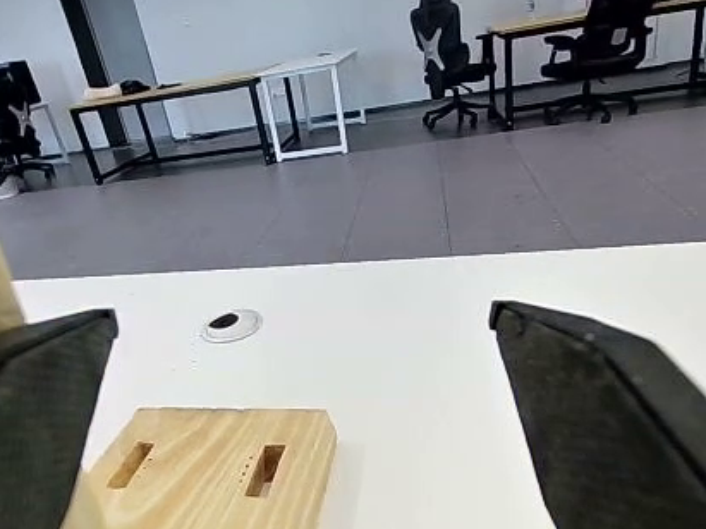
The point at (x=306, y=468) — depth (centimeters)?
Approximately 26.2 centimeters
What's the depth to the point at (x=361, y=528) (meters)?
Approximately 0.246 meters
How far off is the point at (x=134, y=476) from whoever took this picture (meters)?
Approximately 0.268 meters
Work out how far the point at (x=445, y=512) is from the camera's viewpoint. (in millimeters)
Approximately 248 millimeters
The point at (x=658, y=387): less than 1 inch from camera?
Nope
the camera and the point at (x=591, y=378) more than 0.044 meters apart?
Yep
